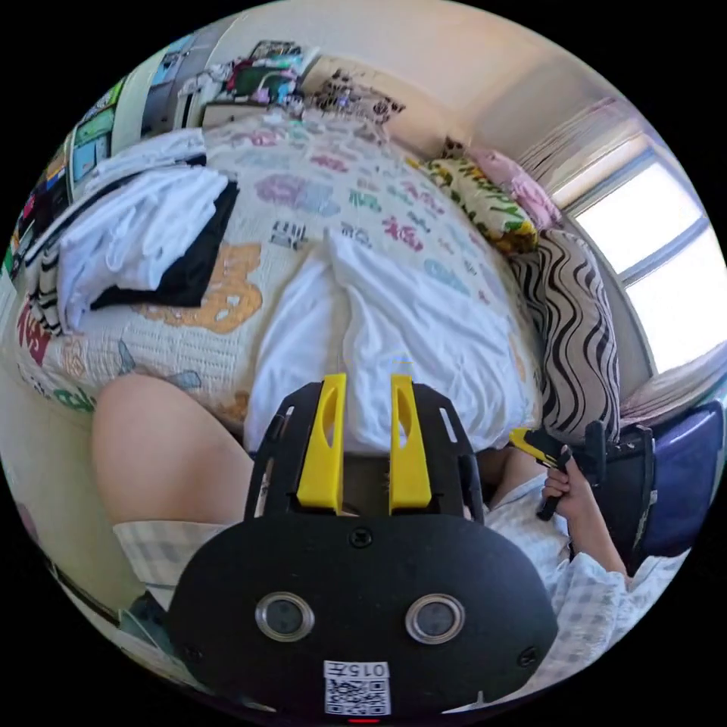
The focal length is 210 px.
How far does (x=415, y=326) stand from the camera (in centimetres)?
33.3

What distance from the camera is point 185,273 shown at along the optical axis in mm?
154

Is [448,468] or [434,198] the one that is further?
[434,198]

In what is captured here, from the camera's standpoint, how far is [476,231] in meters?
0.81

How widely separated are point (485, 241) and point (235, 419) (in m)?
1.18

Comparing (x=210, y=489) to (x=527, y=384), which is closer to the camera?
(x=210, y=489)

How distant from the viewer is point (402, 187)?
572 millimetres

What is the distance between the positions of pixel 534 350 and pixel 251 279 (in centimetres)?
86.5

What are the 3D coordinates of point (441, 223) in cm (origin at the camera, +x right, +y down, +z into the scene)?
(24.8, -48.9, 57.7)

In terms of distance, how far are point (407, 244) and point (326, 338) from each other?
0.32 meters

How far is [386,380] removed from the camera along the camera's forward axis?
0.27 metres

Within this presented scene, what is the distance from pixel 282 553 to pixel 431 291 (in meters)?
0.42

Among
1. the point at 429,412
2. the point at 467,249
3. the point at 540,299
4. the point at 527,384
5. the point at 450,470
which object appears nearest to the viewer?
the point at 450,470

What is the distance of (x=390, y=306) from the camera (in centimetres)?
31.8

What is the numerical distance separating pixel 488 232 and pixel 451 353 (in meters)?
0.93

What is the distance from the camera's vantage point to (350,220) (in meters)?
0.36

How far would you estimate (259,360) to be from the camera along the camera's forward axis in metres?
0.20

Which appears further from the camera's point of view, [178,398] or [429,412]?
[178,398]

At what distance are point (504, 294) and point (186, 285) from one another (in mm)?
861

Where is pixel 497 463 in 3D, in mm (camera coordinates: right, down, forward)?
(330, 228, 444)

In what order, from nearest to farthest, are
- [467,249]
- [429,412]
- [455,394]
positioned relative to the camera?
[429,412]
[455,394]
[467,249]

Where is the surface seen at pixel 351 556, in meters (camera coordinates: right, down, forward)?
(-0.004, 0.046, 0.041)

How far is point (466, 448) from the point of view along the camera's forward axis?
0.248 ft
